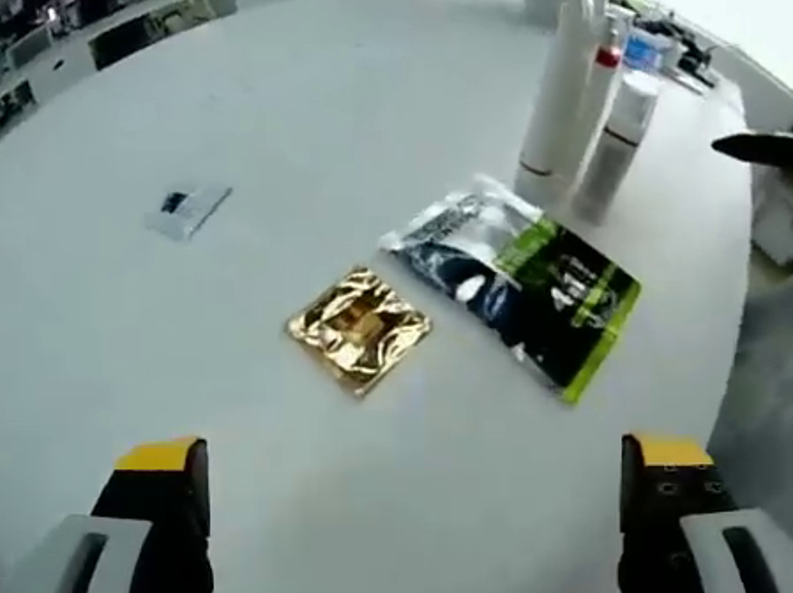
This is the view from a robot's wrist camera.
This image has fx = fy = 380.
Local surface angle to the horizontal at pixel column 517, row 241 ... 1°
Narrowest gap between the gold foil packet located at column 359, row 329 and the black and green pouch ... 20 millimetres
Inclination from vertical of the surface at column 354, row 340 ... 90°
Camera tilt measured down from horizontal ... 56°
